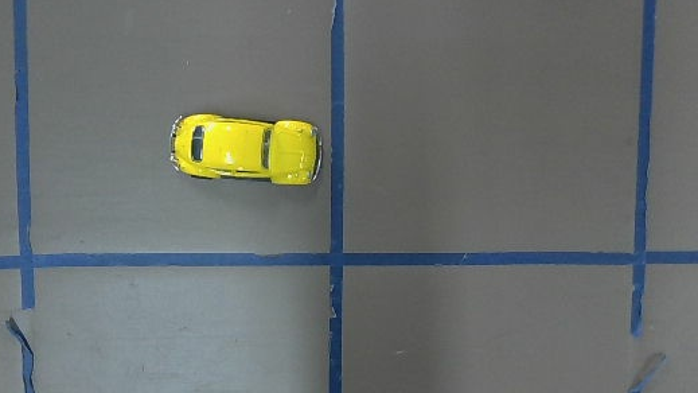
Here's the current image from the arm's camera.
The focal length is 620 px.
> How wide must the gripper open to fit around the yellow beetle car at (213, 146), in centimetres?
The yellow beetle car at (213, 146) is roughly 4.2 centimetres across.
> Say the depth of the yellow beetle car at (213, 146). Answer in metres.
The yellow beetle car at (213, 146) lies at roughly 0.452 metres from the camera.
